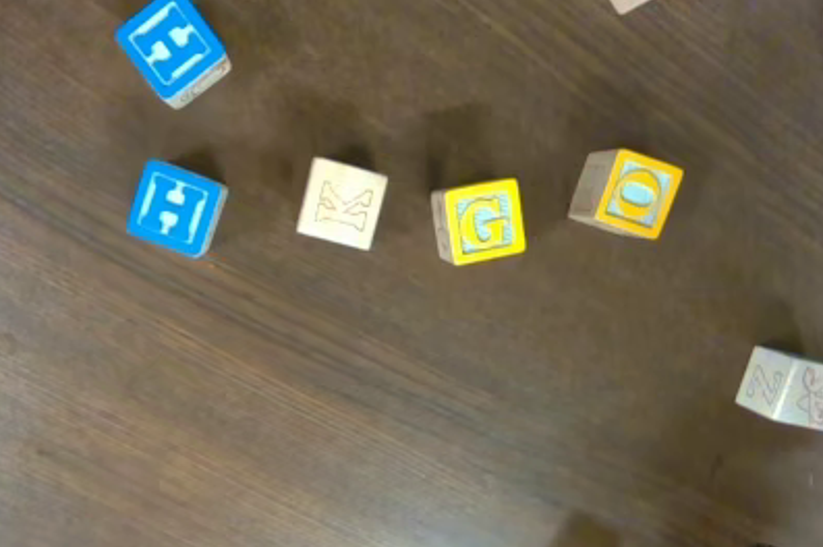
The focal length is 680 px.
What gripper opening do I need for the blue-framed cube @ <181, 197>?
Answer:
Approx. 3.1 cm
How far is the block @ <173, 46> located from the blue-framed cube @ <181, 197>?
Answer:
Approx. 5.5 cm
distance from camera to the block @ <173, 46>?
Answer:
Approx. 24.9 cm
